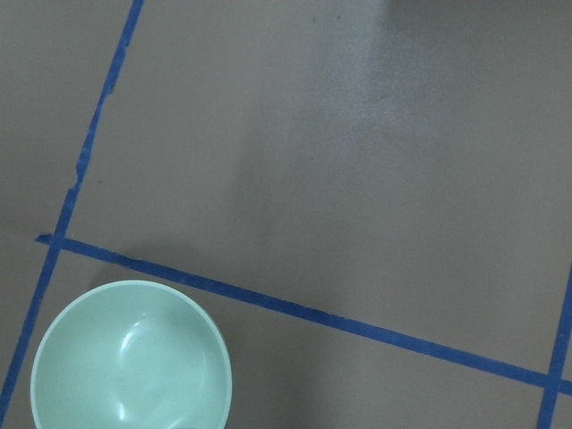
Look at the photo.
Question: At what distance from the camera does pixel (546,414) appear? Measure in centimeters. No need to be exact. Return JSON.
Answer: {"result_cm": 30}

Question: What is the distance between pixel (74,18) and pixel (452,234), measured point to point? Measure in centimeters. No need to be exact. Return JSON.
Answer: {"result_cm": 37}

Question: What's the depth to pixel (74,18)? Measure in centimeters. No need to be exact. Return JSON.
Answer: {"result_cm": 36}

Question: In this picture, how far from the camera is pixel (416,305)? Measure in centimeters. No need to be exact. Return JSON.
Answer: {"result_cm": 31}

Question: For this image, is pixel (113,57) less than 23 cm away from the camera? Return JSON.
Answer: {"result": false}

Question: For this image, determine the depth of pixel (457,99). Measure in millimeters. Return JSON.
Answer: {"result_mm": 328}

